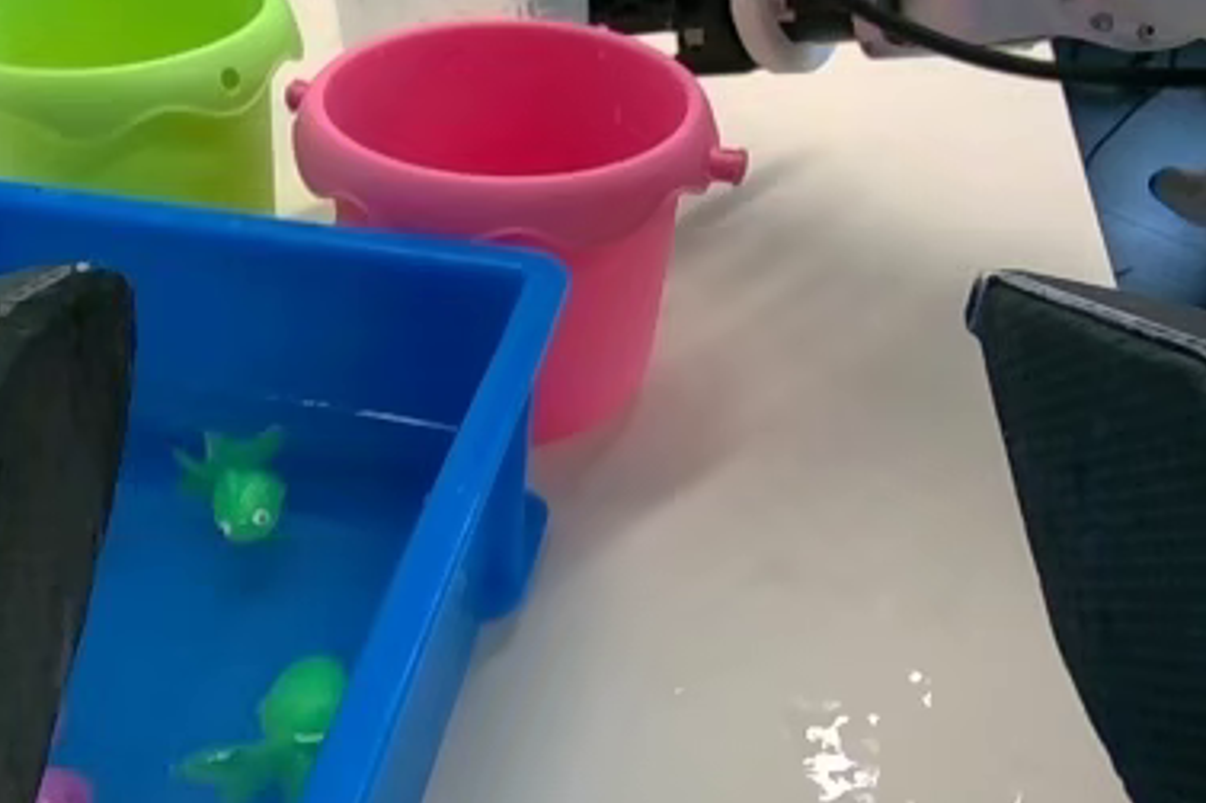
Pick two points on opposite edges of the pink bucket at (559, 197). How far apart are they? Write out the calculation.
True size ≈ 10.9 cm
Edges: (410, 29), (657, 307)
Apparent size = √((657 − 410)² + (307 − 29)²) = 372 px
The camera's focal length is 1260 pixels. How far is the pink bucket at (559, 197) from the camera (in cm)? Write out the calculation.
Distance = focal length × true size ÷ apparent size = 1260 × 10.9 ÷ 372 = 36.9 cm
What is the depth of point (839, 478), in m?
0.341
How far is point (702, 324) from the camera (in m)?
0.395
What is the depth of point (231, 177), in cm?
38.0
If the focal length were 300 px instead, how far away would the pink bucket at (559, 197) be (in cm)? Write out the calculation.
Distance = focal length × true size ÷ apparent size = 300 × 10.9 ÷ 372 = 8.8 cm
